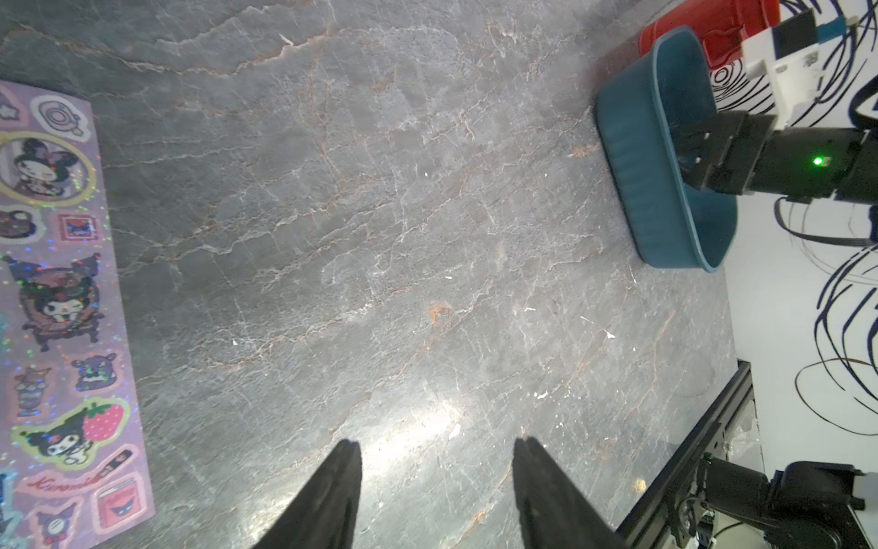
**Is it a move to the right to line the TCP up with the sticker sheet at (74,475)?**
no

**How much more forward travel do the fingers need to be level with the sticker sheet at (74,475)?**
1.3 cm

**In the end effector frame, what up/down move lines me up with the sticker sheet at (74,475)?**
down 3.3 cm

